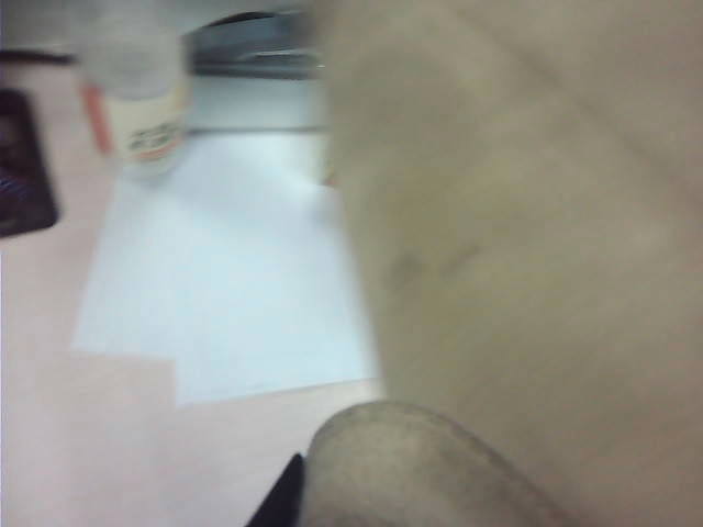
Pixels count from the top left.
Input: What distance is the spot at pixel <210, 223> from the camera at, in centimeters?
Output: About 40.5 cm
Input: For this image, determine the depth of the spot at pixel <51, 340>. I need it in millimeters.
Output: About 344 mm
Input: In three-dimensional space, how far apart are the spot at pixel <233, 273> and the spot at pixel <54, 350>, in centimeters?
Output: About 13.2 cm
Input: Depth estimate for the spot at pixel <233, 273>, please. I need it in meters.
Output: About 0.399 m
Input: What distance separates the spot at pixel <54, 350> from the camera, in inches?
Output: About 13.5 in
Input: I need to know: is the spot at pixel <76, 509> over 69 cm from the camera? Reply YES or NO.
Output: NO
